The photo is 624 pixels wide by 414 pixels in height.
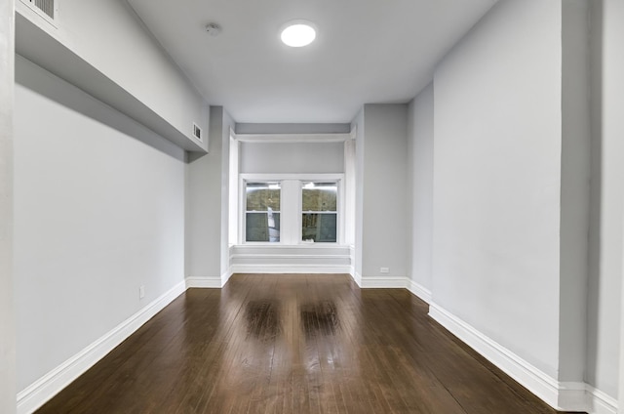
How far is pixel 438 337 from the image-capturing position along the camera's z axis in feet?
9.12

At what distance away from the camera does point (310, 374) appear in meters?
2.13

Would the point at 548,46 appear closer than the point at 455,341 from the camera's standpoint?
Yes

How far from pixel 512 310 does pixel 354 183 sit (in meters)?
3.53

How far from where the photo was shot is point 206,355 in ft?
7.82

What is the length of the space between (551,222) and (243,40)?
2.80m

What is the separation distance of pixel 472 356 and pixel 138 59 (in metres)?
3.62

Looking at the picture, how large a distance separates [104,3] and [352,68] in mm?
2253

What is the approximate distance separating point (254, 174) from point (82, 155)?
3.47 metres

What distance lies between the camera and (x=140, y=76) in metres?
2.42

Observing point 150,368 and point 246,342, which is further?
point 246,342

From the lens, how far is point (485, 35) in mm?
2406

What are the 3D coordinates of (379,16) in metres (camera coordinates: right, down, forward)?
(0.55, -1.53, 2.38)

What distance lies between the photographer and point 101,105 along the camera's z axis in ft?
7.94

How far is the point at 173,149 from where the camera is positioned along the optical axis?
3.89 metres

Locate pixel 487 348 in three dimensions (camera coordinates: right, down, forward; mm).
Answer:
(1402, 1122, 2357)

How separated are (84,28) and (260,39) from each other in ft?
4.53

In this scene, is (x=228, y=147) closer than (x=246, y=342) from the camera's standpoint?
No

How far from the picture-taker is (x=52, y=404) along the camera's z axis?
1793mm

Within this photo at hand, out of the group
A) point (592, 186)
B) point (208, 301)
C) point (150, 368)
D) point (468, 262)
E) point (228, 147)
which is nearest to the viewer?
point (592, 186)

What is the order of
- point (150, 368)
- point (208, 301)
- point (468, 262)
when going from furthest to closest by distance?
point (208, 301), point (468, 262), point (150, 368)

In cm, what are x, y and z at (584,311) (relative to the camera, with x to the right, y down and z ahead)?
(160, 61, 173)

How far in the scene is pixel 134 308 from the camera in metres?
2.91
